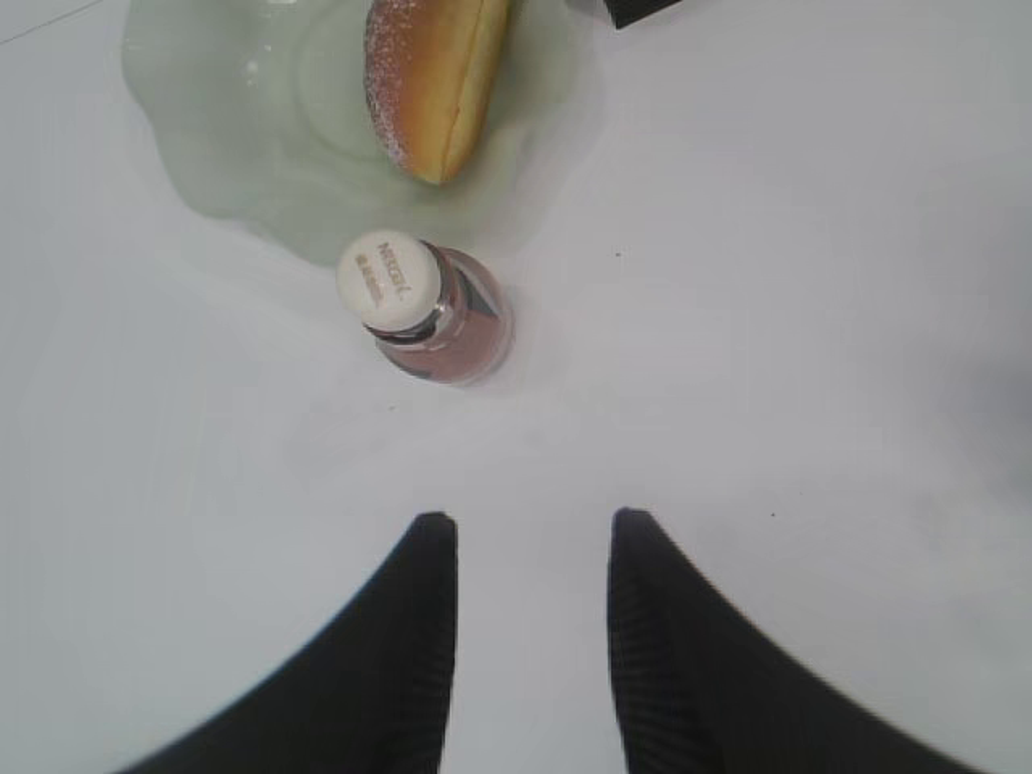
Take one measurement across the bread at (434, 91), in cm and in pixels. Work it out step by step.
Actual size ≈ 5.7 cm
Edge pixels: (366, 91), (489, 91)
Apparent size = 489 - 366 = 123 px
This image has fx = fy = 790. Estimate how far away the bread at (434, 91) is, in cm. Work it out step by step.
Depth = focal length * actual size / apparent size = 790 * 5.7 / 123 = 36.6 cm
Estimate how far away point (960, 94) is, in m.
0.40
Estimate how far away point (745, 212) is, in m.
0.40
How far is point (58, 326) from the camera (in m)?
0.43
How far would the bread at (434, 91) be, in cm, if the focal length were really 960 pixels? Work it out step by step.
Depth = focal length * actual size / apparent size = 960 * 5.7 / 123 = 44.5 cm
